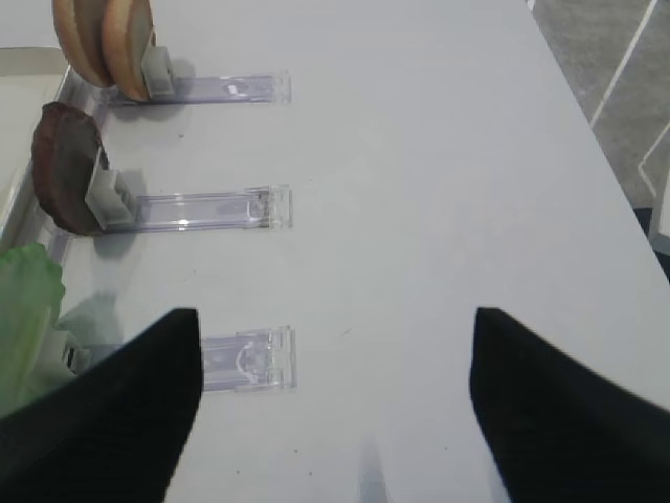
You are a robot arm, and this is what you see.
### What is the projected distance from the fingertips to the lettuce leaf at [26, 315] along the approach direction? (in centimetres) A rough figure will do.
11 centimetres

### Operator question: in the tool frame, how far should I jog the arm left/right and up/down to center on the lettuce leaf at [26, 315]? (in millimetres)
Left 150 millimetres and down 60 millimetres

